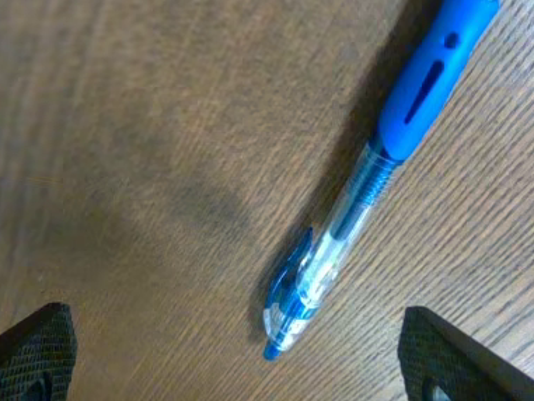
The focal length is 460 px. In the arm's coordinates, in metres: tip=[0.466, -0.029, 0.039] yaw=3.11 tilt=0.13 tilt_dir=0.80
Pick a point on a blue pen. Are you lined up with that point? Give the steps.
Blue pen: pixel (309, 271)
Going straight down, the gripper lands at: (252, 198)
Offset right in the picture ~ 0.018 m
Offset up in the picture ~ -0.020 m
Picture right, in the arm's axes = (cos(yaw), sin(yaw)) = (cos(3.11), sin(3.11)) = (-1.000, 0.032)
Picture up, in the arm's axes = (-sin(yaw), cos(yaw)) = (-0.032, -1.000)
Move = offset right * picture right + offset up * picture up = 0.018 * (-1.000, 0.032) + (-0.020) * (-0.032, -1.000) = (-0.017, 0.021) m
Target = tip + move = (0.466, -0.029) + (-0.017, 0.021) = (0.449, -0.008) m
Length of the move = sqrt((-0.017)**2 + 0.021**2) = 0.027 m
Lined up (within 0.02 m)? 0.027 >= 0.02, so no
